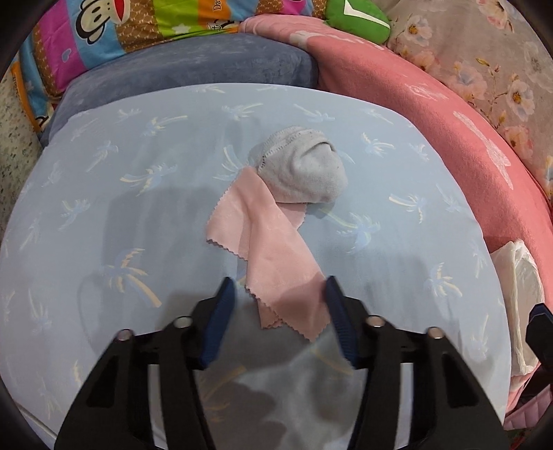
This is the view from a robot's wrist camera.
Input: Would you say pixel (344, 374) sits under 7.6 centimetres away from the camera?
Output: No
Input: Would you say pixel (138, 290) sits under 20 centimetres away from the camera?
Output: Yes
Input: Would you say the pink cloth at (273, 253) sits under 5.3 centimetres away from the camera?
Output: No
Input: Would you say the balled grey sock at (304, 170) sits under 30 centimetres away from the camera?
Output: Yes
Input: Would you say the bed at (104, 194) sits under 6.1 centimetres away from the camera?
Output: No
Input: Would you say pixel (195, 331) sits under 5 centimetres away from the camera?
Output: No
